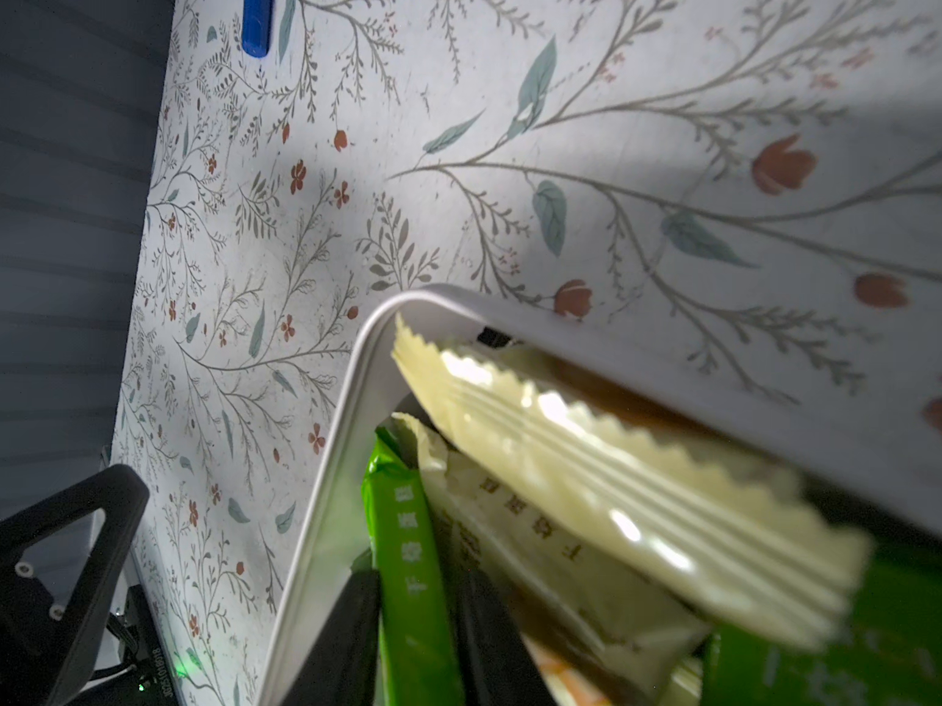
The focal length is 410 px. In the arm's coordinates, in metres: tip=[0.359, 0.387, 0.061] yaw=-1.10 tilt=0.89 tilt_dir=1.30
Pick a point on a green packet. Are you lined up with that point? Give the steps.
Green packet: at (407, 570)
Going straight down, the gripper lands at: (529, 537)
Gap right in the image ≈ 0.004 m
Gap up in the image ≈ 0.007 m, after correcting for the viewing angle (in raw pixels, the point is below the landing spot)
Image right, in the arm's axes = (cos(yaw), sin(yaw)) = (cos(-1.10), sin(-1.10)) = (0.454, -0.891)
Image up, in the arm's axes = (-sin(yaw), cos(yaw)) = (0.891, 0.454)
Move = gap right × image right + gap up × image up = 0.004 × (0.454, -0.891) + 0.007 × (0.891, 0.454) = (0.008, 0.000) m
Goal = tip + move = (0.359, 0.387) + (0.008, 0.000) = (0.367, 0.387) m
Distance to move = √(0.008² + 0.000²) = 0.008 m
Lined up (within 0.02 m)? 0.008 < 0.02, so yes
